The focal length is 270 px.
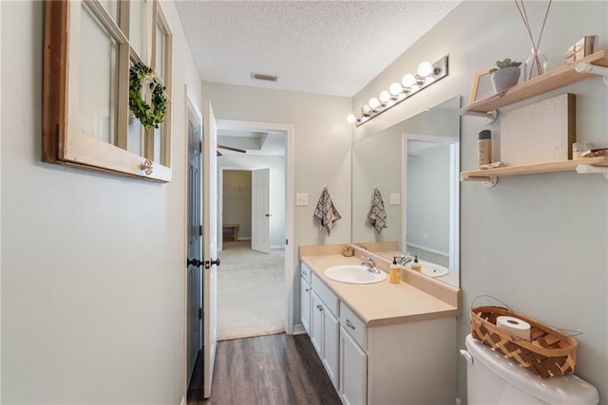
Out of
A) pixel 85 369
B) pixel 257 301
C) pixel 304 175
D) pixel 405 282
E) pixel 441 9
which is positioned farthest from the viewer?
pixel 257 301

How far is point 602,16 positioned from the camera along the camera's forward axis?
2.98 feet

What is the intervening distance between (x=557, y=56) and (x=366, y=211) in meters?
1.70

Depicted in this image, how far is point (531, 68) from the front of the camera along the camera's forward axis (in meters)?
1.10

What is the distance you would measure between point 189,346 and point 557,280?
2243mm

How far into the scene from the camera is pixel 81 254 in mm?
612

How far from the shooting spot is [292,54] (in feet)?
6.59

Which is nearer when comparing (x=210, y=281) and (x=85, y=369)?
(x=85, y=369)

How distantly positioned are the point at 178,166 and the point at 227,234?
6765 millimetres

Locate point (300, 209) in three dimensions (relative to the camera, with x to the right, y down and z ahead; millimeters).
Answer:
(-33, 66, 2676)

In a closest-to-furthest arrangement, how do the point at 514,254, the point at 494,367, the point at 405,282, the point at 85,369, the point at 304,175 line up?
the point at 85,369 < the point at 494,367 < the point at 514,254 < the point at 405,282 < the point at 304,175

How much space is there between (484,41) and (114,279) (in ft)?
6.14

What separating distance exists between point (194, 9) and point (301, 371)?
2.57m

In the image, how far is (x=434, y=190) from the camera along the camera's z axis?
1.76 meters

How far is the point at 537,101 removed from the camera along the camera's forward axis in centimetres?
110

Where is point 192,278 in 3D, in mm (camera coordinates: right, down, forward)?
(-876, 597, 2119)

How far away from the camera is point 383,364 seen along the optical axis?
138 centimetres

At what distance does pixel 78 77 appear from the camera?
0.54 m

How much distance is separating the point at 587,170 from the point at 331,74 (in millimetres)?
1901

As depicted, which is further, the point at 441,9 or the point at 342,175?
the point at 342,175

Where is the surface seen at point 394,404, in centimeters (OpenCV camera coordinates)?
(47, 105, 140)

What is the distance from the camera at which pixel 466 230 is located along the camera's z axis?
4.78 feet

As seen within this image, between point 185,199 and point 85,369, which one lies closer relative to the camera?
point 85,369
